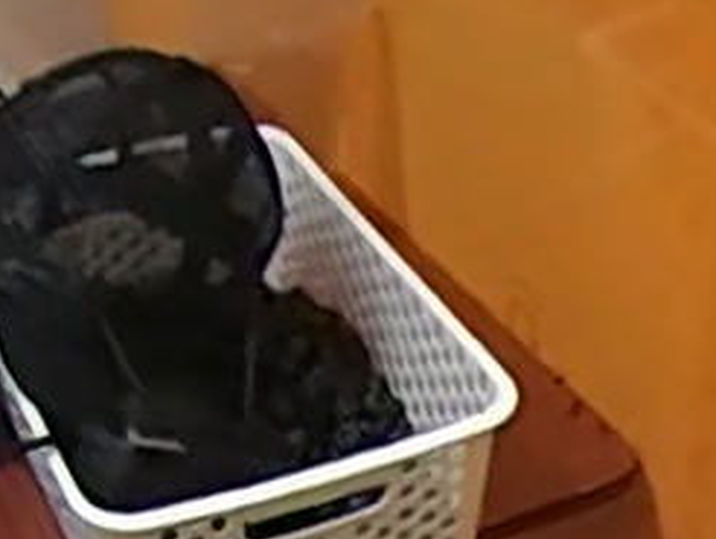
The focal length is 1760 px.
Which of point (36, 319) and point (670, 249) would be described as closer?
point (36, 319)

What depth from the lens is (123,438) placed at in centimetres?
78.4

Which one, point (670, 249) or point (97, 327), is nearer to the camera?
point (97, 327)

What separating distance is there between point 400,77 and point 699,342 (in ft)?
1.30

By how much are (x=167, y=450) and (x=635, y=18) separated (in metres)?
0.46

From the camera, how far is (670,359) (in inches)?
37.68

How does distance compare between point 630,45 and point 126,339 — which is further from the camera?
point 630,45

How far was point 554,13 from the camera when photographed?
1133 millimetres

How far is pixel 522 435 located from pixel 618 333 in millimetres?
83

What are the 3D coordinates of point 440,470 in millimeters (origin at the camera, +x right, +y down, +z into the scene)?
(38, 92, 814)

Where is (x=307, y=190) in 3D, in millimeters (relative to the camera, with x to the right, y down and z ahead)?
(-29, -45, 1005)

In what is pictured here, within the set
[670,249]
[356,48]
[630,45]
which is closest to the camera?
[670,249]

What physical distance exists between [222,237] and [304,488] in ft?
0.97

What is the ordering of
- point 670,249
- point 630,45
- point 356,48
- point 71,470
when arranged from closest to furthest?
point 71,470 < point 670,249 < point 630,45 < point 356,48

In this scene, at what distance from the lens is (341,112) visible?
1307 mm

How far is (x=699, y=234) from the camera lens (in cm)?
89.8

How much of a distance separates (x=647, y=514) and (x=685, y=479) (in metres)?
0.03

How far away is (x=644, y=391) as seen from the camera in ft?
3.23

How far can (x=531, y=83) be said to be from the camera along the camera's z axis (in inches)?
45.95

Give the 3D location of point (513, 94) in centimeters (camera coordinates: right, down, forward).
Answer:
(10.2, -11.4, 118.0)

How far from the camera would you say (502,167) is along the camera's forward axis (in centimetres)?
119.2

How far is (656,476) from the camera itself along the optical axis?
98.9 cm

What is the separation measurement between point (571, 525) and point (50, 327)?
307 millimetres
